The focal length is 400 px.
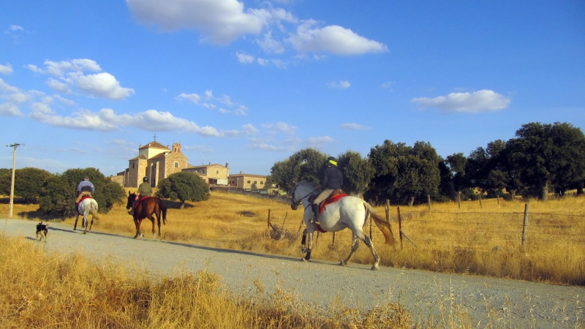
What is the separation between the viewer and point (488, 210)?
73.5 feet

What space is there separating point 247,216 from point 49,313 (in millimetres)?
37027

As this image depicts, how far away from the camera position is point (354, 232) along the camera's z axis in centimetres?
981

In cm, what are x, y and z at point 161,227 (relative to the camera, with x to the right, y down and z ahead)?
(-702, 340, 2169)

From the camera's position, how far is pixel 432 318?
464 centimetres

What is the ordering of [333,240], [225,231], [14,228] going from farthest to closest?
[225,231] > [14,228] > [333,240]

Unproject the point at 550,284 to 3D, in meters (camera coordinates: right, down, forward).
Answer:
(5.03, 2.33, 7.86)

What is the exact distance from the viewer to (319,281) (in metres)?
7.46

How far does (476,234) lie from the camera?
47.9 feet

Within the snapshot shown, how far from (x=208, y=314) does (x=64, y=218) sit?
144 feet

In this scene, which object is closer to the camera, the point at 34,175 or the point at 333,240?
the point at 333,240

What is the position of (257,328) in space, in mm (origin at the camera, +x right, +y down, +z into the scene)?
(-382, 1804, 4430)

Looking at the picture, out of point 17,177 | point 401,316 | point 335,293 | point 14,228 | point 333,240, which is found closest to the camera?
point 401,316

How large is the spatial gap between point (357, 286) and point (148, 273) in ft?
11.6

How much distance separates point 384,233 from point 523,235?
149 inches

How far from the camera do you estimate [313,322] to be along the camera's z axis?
4445mm

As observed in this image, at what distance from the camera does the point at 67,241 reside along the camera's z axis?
1291 cm

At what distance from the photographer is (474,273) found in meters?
9.09

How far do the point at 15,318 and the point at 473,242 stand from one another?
11746 mm

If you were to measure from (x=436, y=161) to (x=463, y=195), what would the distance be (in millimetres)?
8158

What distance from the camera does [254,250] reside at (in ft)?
45.4

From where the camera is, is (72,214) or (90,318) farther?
(72,214)

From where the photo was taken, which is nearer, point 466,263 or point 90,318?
point 90,318
